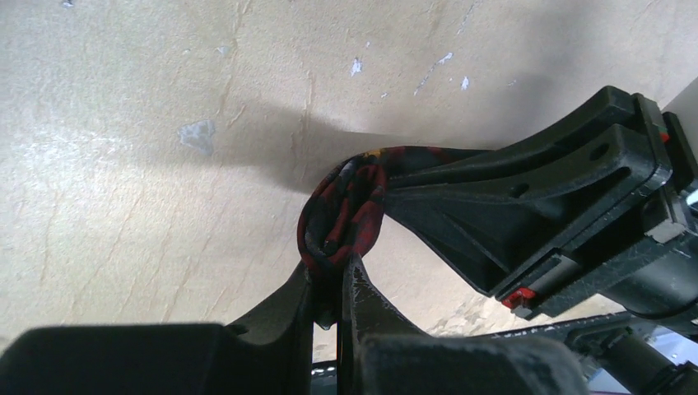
Input: How far is the surface at (105, 81) away from the surface at (115, 206)?
Output: 5.9cm
Input: Can you tell me whether the surface at (309, 295) or the surface at (93, 190) is closer to the camera?
Output: the surface at (309, 295)
Input: Estimate depth: the surface at (520, 33).
Output: 20.7cm
Input: Given the surface at (105, 81) and the surface at (115, 206), return the one farther from the camera.
Output: the surface at (115, 206)
Input: Could you estimate how far the surface at (56, 288) is from the camera?
Output: 17.8cm
Input: Distance of the surface at (318, 41) from camera < 40cm?
Output: yes
Input: Report the point-to-point distance between the surface at (309, 295) and the surface at (520, 33).
Output: 19.9cm
Input: What's the as-the-crow-flies distance from the surface at (318, 41) to the surface at (56, 288)?
Output: 18.0cm
